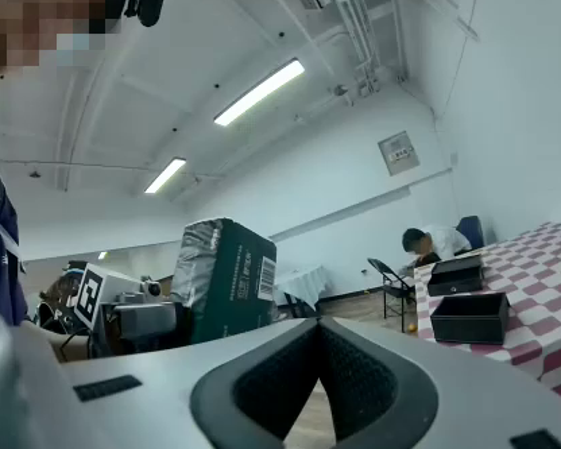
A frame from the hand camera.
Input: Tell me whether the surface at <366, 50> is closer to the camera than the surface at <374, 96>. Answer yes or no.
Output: yes
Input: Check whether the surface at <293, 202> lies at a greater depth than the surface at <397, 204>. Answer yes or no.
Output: yes
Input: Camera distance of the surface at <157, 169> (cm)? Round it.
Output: 376 centimetres
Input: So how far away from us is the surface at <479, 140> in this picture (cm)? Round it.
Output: 123 centimetres
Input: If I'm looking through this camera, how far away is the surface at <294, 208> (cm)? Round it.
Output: 352 centimetres
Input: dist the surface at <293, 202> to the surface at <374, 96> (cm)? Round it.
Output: 221 centimetres
